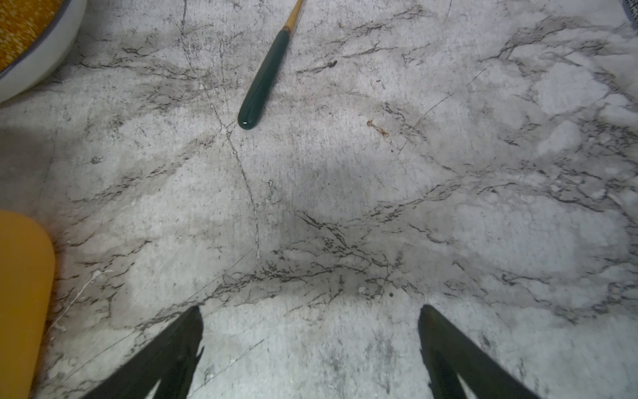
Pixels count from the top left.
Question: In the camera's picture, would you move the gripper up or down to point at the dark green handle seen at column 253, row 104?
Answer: up

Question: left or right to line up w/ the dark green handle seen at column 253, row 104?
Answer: left

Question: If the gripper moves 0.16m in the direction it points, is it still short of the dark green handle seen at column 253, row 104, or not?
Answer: no

